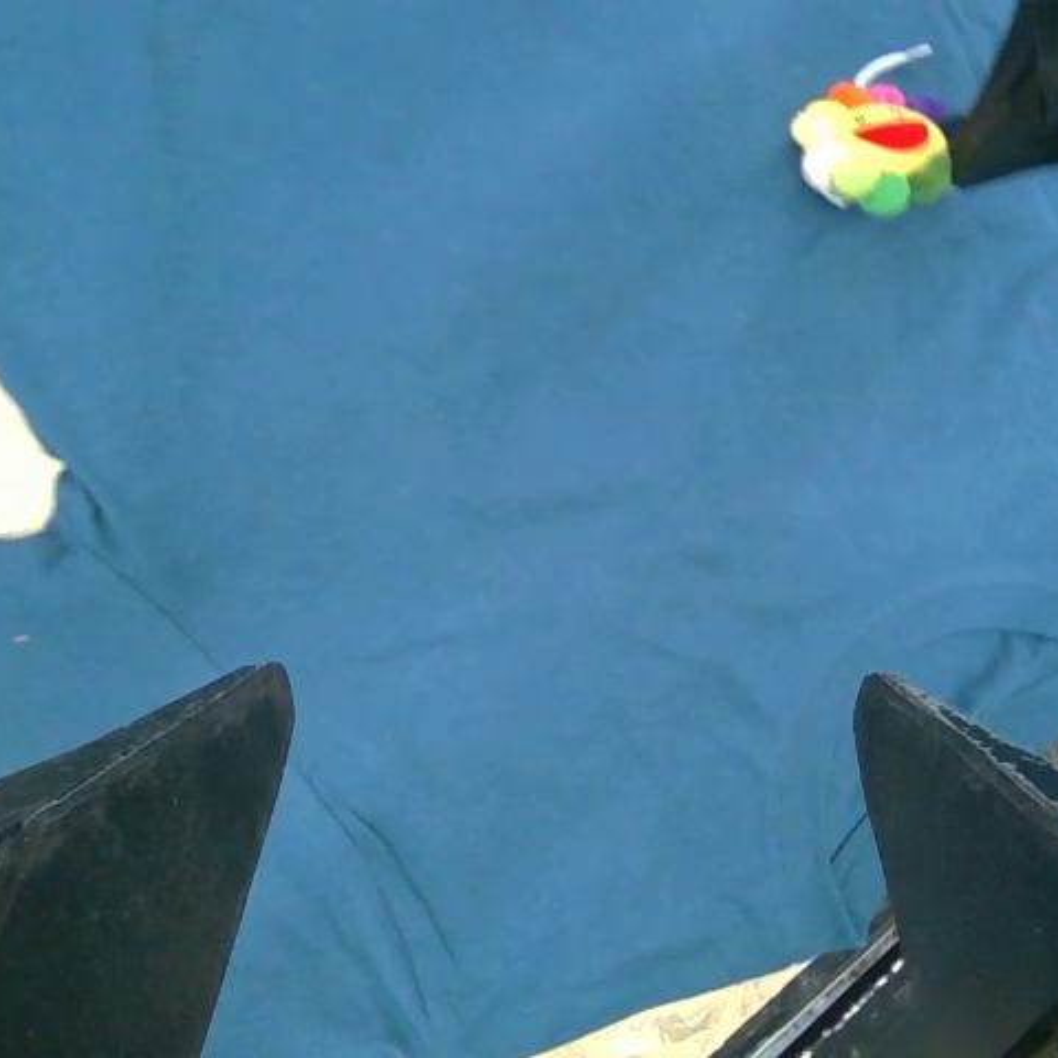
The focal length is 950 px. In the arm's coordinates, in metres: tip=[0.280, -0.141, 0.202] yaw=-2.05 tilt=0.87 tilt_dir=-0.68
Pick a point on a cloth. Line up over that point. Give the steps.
Cloth: at (563, 439)
Spot straight below the gripper: (466, 609)
Gap right in the image: about 0.032 m
Gap up in the image: about 0.060 m
Image right, in the arm's axes = (cos(yaw), sin(yaw)) = (cos(-2.05), sin(-2.05)) = (-0.461, -0.887)
Image up, in the arm's axes = (-sin(yaw), cos(yaw)) = (0.887, -0.461)
Move = gap right * image right + gap up * image up = 0.032 * (-0.461, -0.887) + 0.060 * (0.887, -0.461) = (0.038, -0.056) m
New position = tip + move = (0.280, -0.141) + (0.038, -0.056) = (0.318, -0.197) m
Length of the move = sqrt(0.038^2 + (-0.056)^2) = 0.068 m
Already lined up (within 0.02 m)? 0.068 >= 0.02, so no
